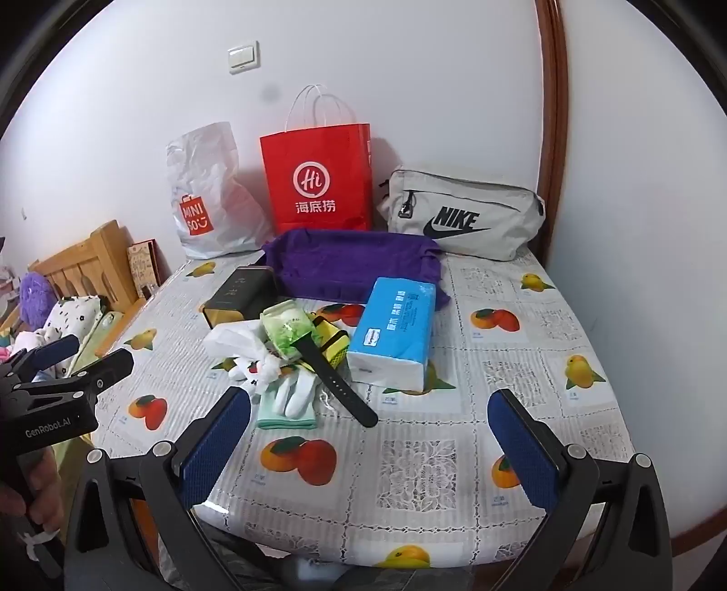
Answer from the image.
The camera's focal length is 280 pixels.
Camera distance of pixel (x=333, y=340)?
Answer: 14.2 inches
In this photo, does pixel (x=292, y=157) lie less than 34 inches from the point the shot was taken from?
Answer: yes
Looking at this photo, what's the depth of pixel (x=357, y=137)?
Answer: 19.7 inches
